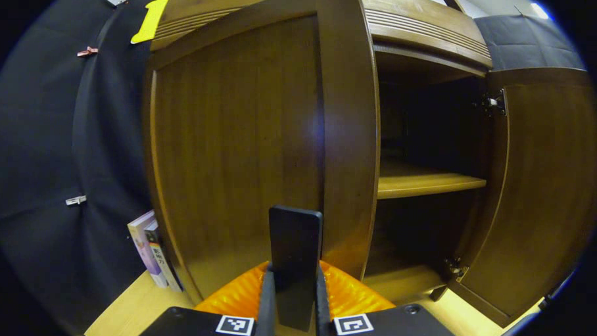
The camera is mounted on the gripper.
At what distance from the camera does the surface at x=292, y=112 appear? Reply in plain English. It's roughly 5.8 inches from the lens.
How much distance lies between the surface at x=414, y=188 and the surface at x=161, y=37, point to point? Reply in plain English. 17.5 inches or so.
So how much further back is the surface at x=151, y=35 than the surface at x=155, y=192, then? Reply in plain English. Close to 11.0 inches.
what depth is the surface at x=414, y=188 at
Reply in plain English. It's 10.6 inches away.
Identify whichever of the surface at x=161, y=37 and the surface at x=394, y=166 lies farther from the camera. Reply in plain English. It's the surface at x=394, y=166.
